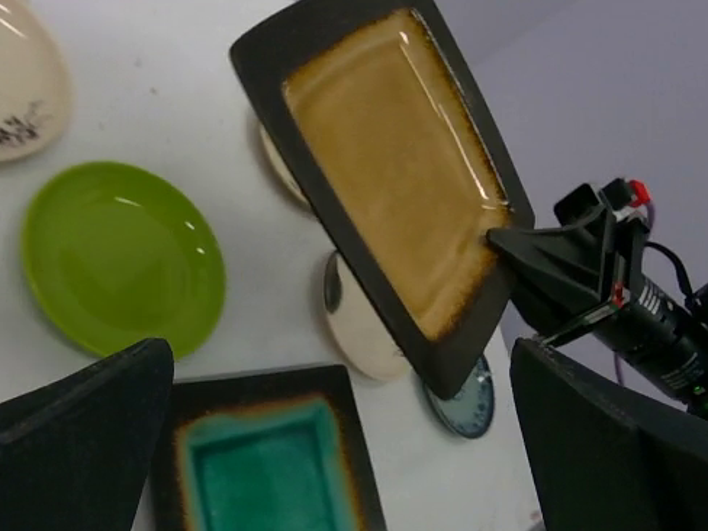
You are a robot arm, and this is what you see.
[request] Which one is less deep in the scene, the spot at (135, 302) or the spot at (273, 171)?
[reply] The spot at (135, 302).
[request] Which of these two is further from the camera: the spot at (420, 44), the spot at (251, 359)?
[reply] The spot at (251, 359).
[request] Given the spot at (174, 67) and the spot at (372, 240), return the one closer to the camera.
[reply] The spot at (372, 240).
